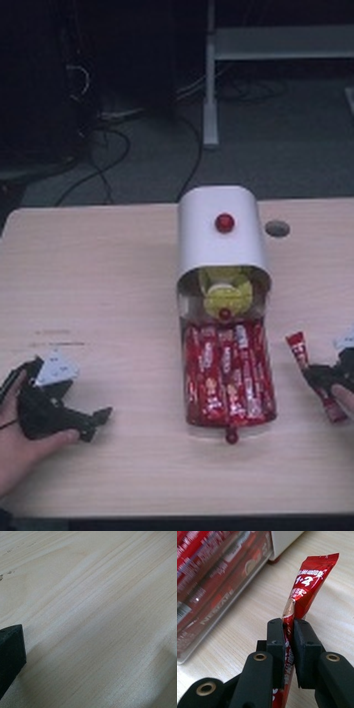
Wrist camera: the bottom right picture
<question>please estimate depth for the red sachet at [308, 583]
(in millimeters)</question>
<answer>95</answer>
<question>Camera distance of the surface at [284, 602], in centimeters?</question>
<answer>15.7</answer>
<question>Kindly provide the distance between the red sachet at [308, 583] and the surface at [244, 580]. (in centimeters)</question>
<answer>6.8</answer>
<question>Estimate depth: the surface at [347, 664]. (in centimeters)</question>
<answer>6.2</answer>
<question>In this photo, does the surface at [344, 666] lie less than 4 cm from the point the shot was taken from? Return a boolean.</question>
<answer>false</answer>
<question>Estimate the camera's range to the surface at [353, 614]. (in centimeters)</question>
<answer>14.1</answer>
